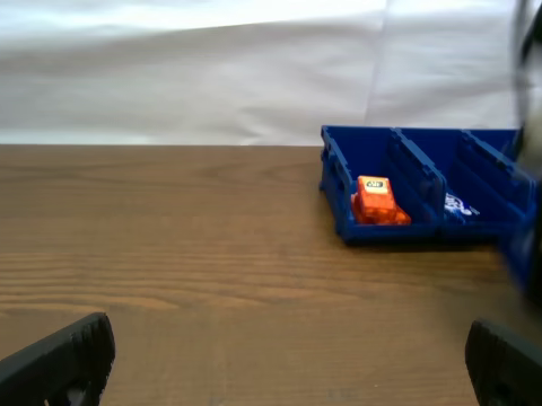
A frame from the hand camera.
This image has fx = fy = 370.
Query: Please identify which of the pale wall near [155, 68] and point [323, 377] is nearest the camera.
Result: point [323, 377]
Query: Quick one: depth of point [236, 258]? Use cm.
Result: about 37.5 cm
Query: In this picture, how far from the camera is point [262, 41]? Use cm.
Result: about 52.1 cm
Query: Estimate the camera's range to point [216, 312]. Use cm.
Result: about 31.5 cm
